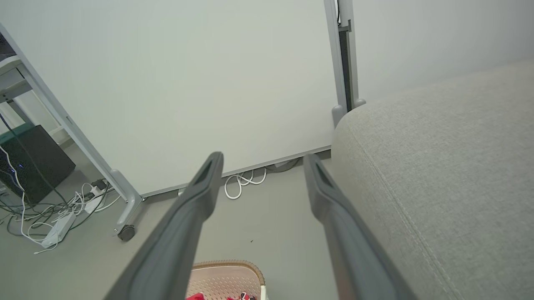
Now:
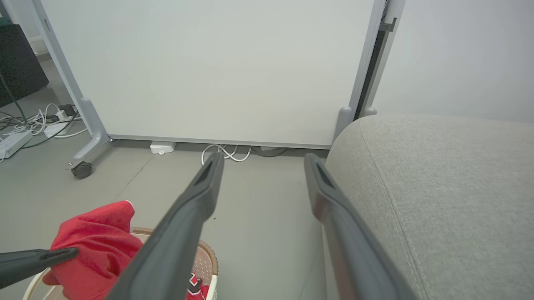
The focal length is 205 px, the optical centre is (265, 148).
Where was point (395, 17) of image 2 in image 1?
[349, 19]
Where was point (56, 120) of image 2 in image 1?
[92, 196]
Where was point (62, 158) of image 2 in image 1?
[106, 227]
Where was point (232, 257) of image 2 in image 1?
[277, 270]
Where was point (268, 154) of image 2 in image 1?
[282, 169]
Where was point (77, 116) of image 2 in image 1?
[109, 187]
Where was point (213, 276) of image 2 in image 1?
[262, 287]
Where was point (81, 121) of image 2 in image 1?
[113, 191]
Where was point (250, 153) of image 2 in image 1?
[266, 173]
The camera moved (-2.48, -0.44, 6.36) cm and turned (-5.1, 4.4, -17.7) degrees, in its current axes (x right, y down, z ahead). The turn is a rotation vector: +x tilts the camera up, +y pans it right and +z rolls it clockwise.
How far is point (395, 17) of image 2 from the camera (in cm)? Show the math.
In image 1: (349, 19)
Lens distortion: too large to triangulate
Estimated depth: about 51.5 cm
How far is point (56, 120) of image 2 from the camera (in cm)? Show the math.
In image 1: (92, 196)
Lens distortion: too large to triangulate
Estimated depth: about 106.1 cm
